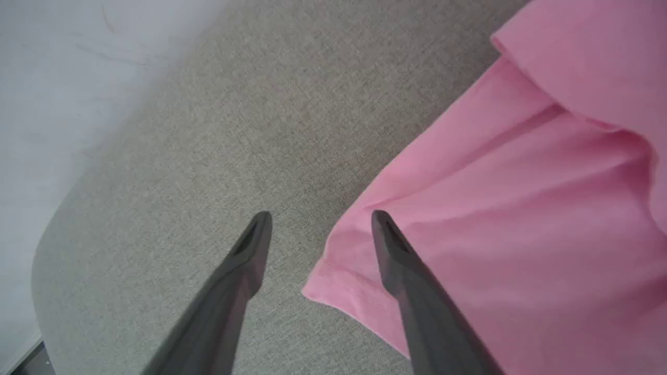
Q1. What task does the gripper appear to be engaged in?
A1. It appears to be handling or folding a piece of fabric.

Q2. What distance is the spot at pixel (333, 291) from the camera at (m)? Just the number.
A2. 0.136

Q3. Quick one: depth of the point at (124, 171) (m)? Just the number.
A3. 0.220

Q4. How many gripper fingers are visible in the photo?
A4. Two gripper fingers

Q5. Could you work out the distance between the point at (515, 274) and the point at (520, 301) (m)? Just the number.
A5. 0.011

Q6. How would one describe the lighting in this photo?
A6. Rather dim and soft

